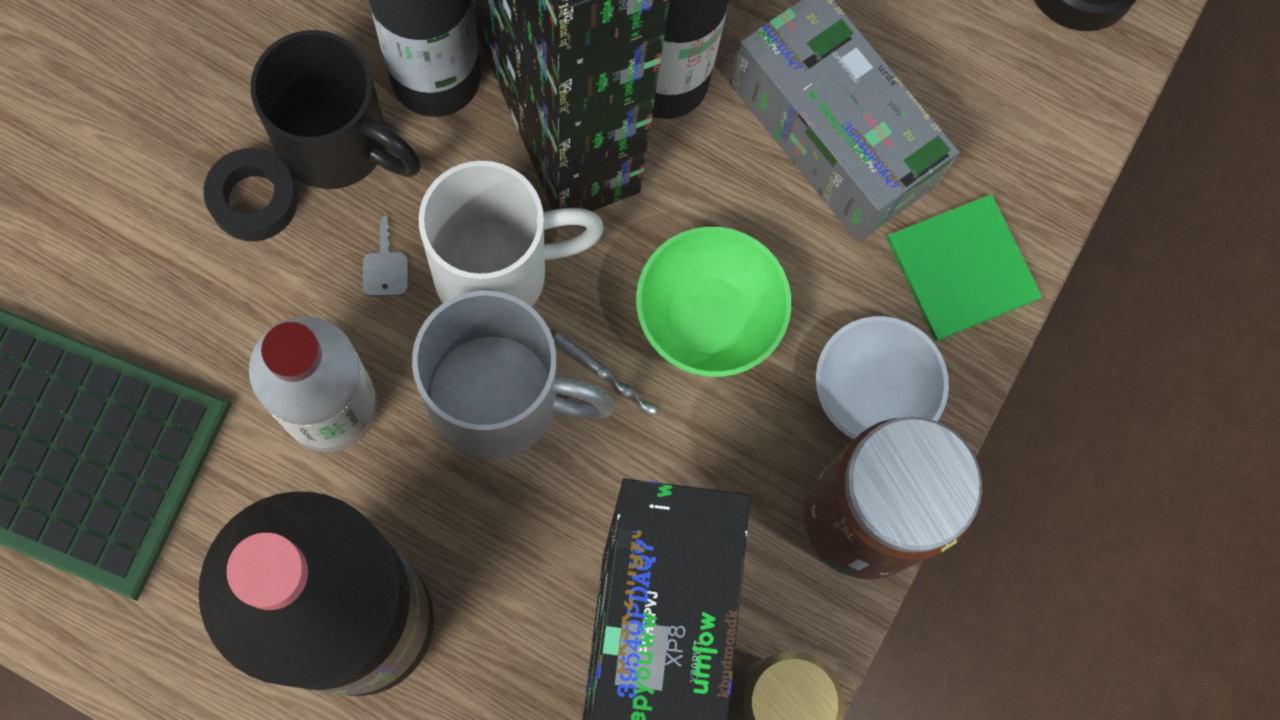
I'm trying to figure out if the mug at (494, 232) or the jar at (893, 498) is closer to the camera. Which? jar
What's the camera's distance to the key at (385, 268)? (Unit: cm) 97.0
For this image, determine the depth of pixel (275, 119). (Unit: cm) 97.3
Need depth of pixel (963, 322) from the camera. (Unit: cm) 97.8
